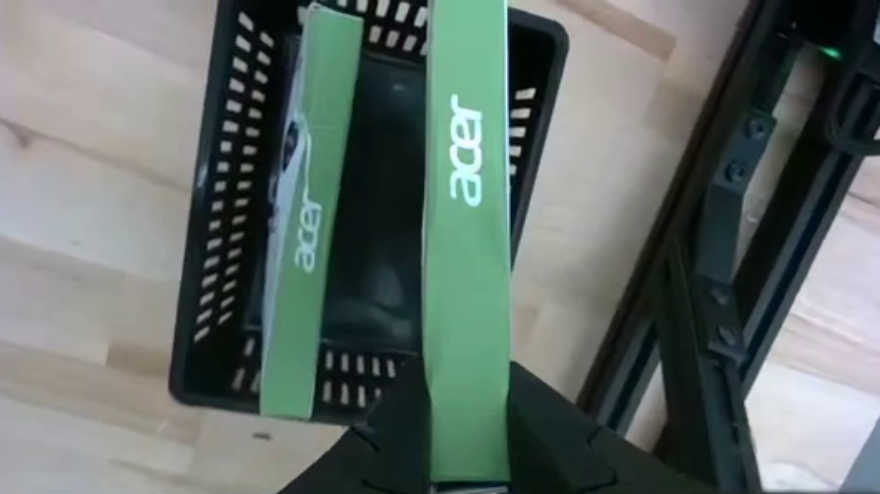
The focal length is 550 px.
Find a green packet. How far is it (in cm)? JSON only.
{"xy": [466, 180], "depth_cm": 10.1}
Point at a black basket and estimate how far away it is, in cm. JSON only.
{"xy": [371, 326], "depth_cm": 24.8}
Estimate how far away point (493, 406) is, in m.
0.090
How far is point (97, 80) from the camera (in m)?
0.212
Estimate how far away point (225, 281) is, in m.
0.207
